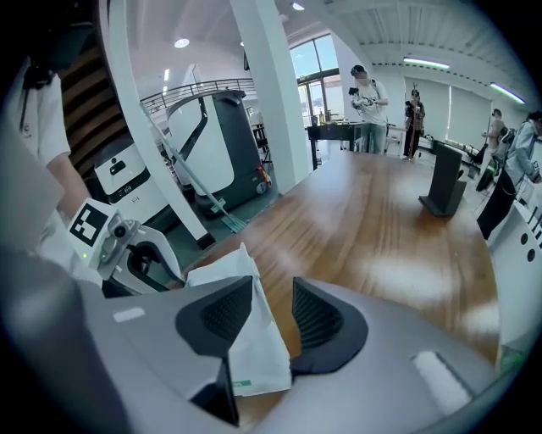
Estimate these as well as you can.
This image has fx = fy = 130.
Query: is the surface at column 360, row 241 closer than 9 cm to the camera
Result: nope
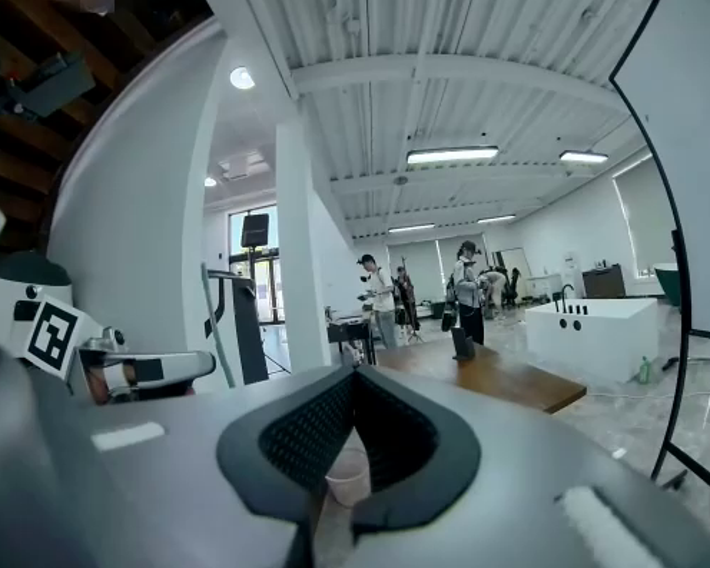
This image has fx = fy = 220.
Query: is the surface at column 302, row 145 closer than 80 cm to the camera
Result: nope
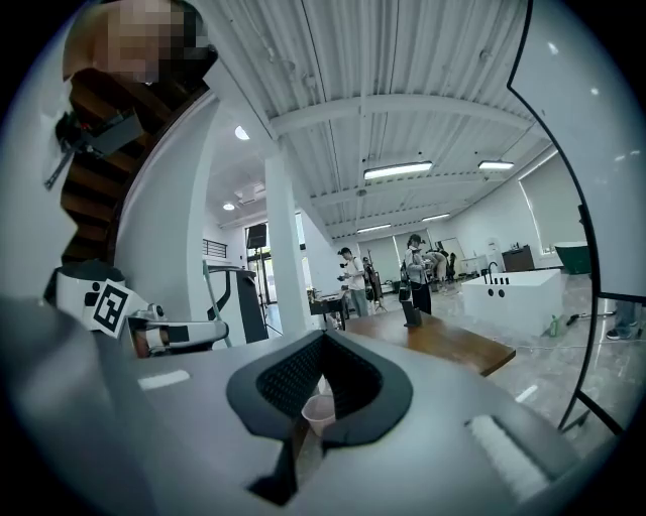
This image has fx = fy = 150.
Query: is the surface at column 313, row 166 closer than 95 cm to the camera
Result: nope
